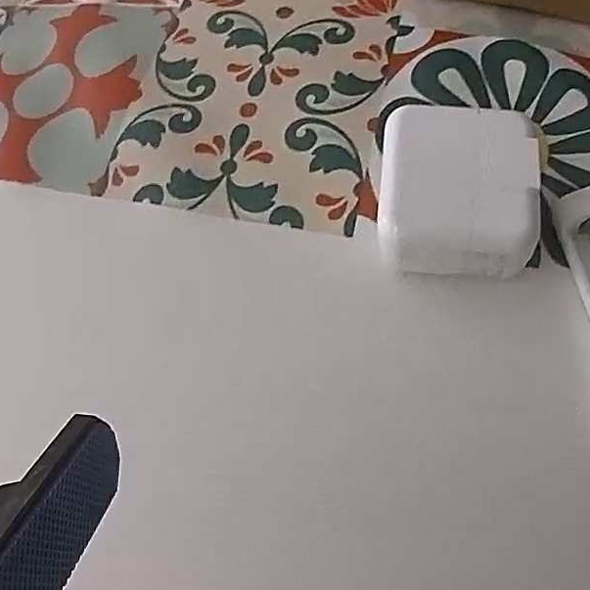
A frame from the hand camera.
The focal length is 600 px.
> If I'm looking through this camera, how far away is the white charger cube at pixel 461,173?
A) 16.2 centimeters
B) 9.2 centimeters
A
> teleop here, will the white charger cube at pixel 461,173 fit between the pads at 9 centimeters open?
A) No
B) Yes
B
